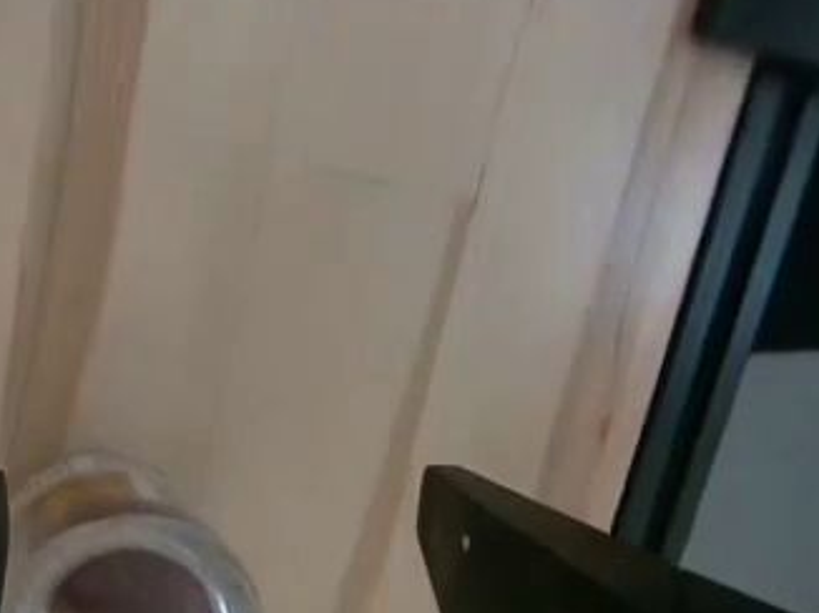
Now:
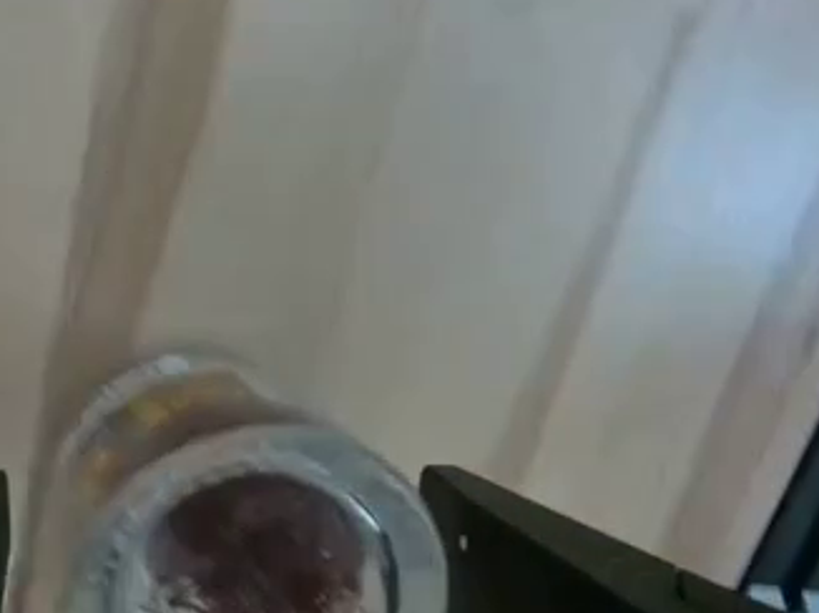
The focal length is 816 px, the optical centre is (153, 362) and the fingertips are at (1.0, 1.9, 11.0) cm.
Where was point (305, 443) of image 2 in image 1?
[173, 530]
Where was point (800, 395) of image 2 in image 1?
[602, 480]
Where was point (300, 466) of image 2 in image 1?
[167, 546]
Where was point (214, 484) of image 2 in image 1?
[100, 557]
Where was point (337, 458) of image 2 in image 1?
[197, 543]
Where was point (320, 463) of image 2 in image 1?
[182, 546]
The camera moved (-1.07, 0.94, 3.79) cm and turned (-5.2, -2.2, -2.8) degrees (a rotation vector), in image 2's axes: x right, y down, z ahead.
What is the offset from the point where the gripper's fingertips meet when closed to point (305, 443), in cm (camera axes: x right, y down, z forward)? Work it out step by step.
In image 1: (173, 530)
Lens distortion: small
Corrected for the turn = (173, 530) rotated by (5.2, 2.2, 2.8) degrees = (198, 456)
Shift in x = 198 - 305 = -107 px
Pixels from centre = 198 - 153 = 45 px
Depth = (focal length × move right - pixels from centre × move ahead) / shift = (816 × (-1.07) - 45 × 3.79) / (-107) = (-873.12 - 170.55) / (-107) = -1043.67 / (-107) = 9.8 cm
Right of the camera = (x - centre x) × depth / focal length = (305 - 153) × 9.8 / 816 = 1.8 cm
Down from the camera = (y - centre y) × depth / focal length = (443 - 362) × 9.8 / 816 = 1.0 cm
Offset = (right, down, depth) - fingertips = (1.8, 1.0, 9.8) - (1.0, 1.9, 11.0) = (0.8, -0.9, -1.2) cm
Between the fingers? maybe
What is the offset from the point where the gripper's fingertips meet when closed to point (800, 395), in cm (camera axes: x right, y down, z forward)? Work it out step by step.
In image 1: (602, 480)
Lens distortion: small
Corrected for the turn = (602, 480) rotated by (5.2, 2.2, 2.8) degrees = (634, 430)
Shift in x = 634 - 800 = -166 px
Pixels from centre = 634 - 153 = 481 px
Depth = (focal length × move right - pixels from centre × move ahead) / shift = (816 × (-1.07) - 481 × 3.79) / (-166) = (-873.12 - 1822.99) / (-166) = -2696.11 / (-166) = 16.2 cm
Right of the camera ≈ 13.0 cm
Down from the camera ≈ 0.7 cm
Offset = (right, down, depth) - fingertips = (13.0, 0.7, 16.2) - (1.0, 1.9, 11.0) = (12.0, -1.2, 5.2) cm
Between the fingers? no
